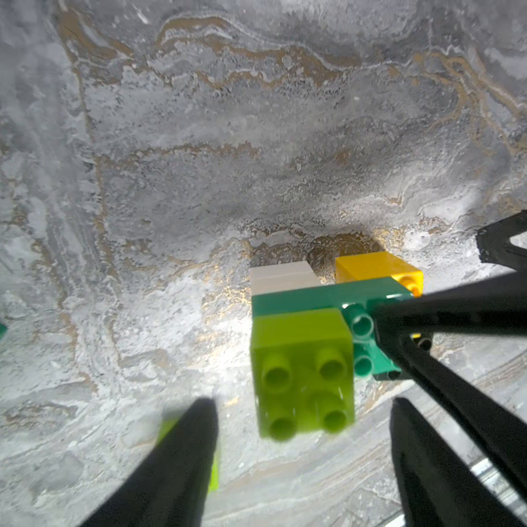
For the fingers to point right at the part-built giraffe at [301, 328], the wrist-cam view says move up.
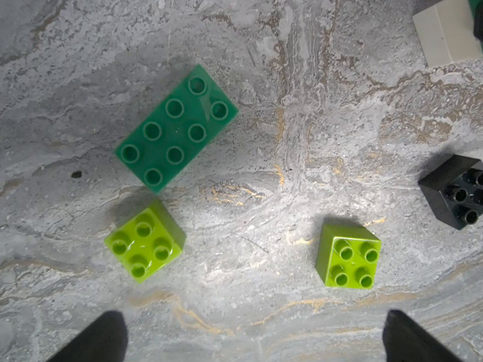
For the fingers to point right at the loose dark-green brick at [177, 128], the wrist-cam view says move up.
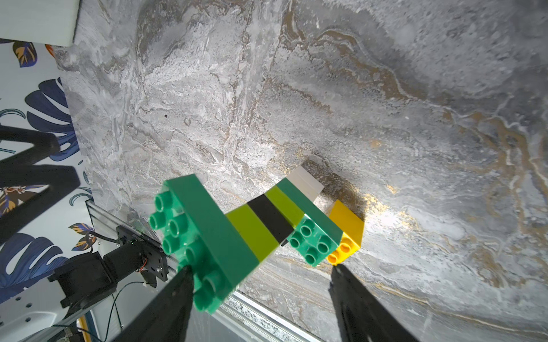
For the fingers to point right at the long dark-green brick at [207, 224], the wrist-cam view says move up.
